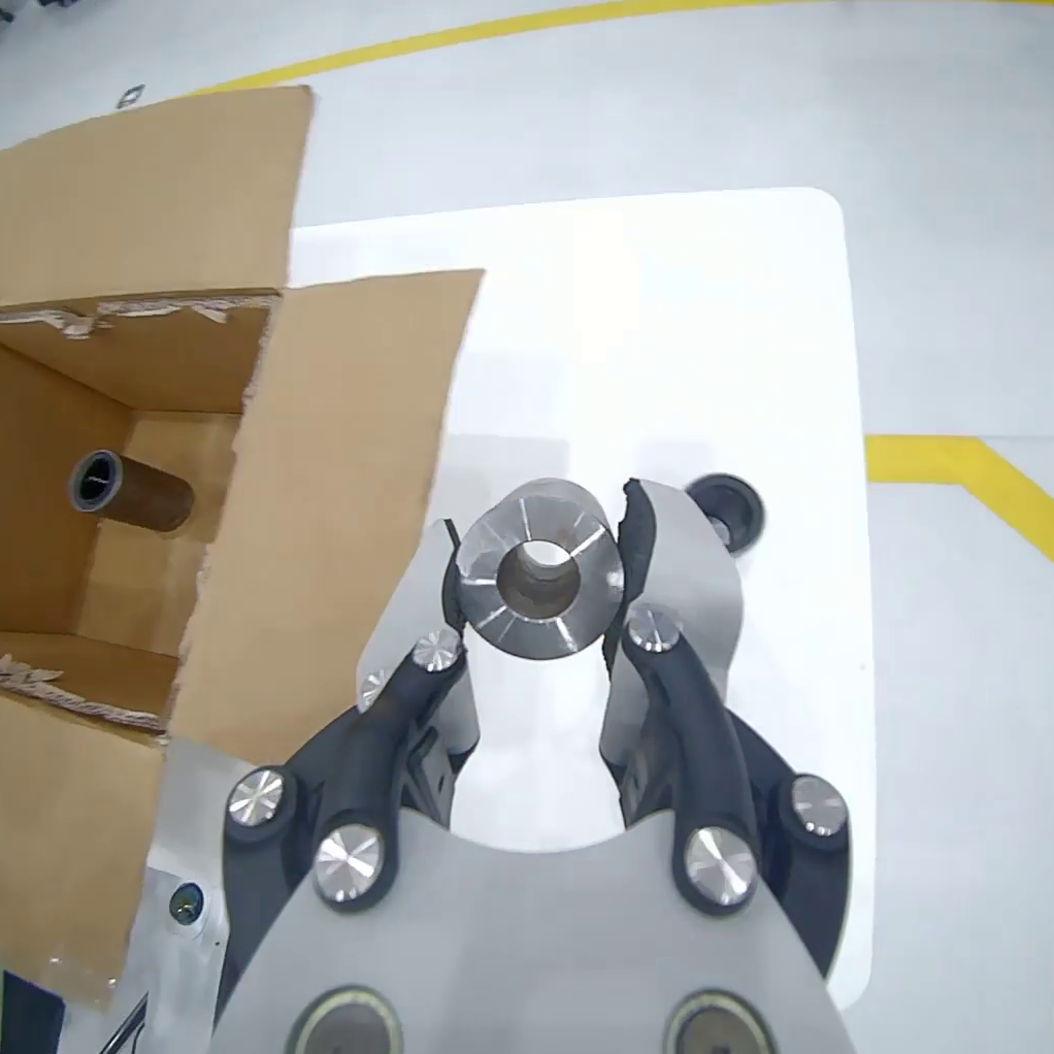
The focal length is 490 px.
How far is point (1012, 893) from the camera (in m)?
0.700
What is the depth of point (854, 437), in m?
0.346
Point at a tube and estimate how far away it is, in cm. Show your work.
Position in the image: (135, 496)
Opposite edges: (122, 522), (140, 462)
Apparent size = sqrt((140 - 122)^2 + (522 - 462)^2) = 63 px
True size: about 5.0 cm
Distance = focal length * true size / apparent size = 490 * 5.0 / 63 = 38.9 cm
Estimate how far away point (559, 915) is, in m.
0.054
